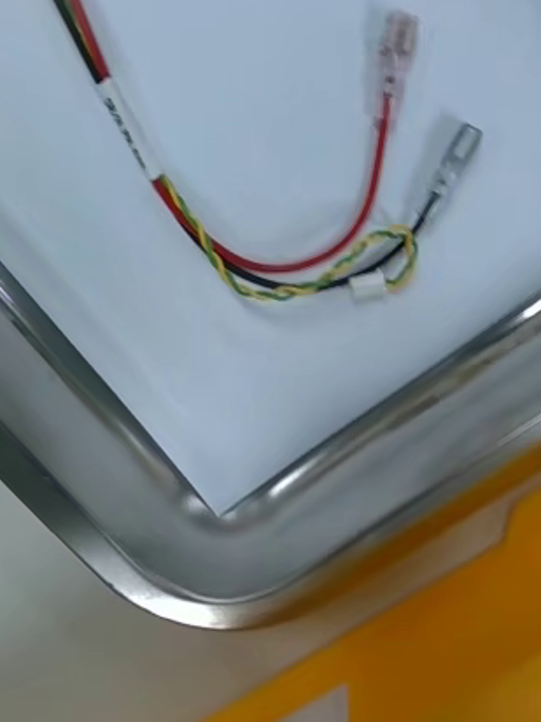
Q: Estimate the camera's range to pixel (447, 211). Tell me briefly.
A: Estimated at 0.169 meters.
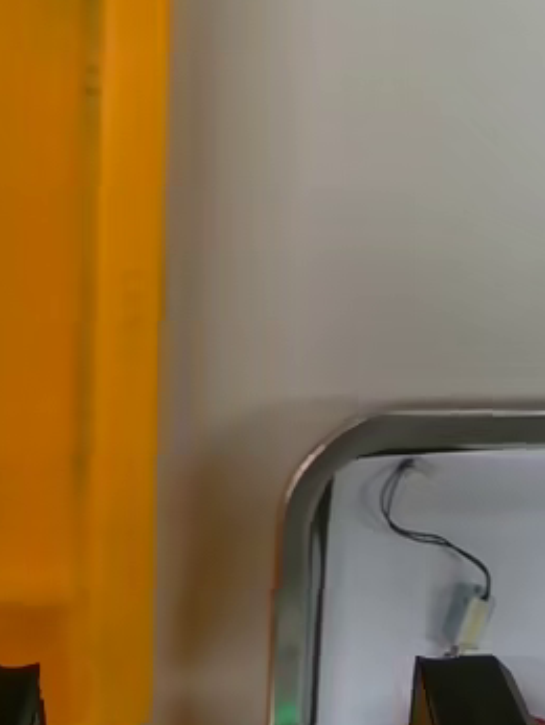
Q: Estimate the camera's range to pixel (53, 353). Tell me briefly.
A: Estimated at 0.268 meters.
